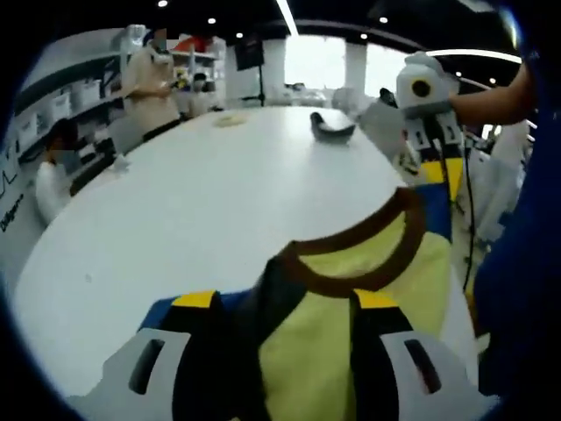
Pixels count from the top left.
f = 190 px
> What depth would a depth sensor at the camera report for point x=132, y=197? [metres]
0.357
> Okay, point x=251, y=143 versus point x=295, y=86: which one's closer to the camera?
point x=251, y=143
> Less than 0.04 m between the lens and point x=392, y=332? Reply YES or NO.
NO.
> what depth is point x=402, y=80 at
[metres]
0.148
> When you look at this picture and think about how far things are from the camera, which would you say is nearer, point x=163, y=235 or point x=301, y=61?
point x=163, y=235
